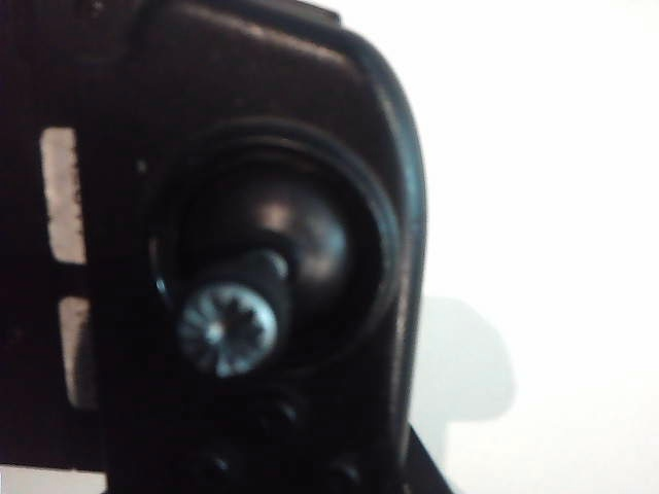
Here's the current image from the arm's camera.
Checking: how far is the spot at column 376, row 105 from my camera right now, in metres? It's roughly 0.058 metres from the lens.
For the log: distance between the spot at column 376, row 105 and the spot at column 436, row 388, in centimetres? approx 8.1 centimetres
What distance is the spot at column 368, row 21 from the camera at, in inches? About 3.4 inches.
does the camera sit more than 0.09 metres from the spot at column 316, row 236 No.
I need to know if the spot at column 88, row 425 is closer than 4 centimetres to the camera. No.
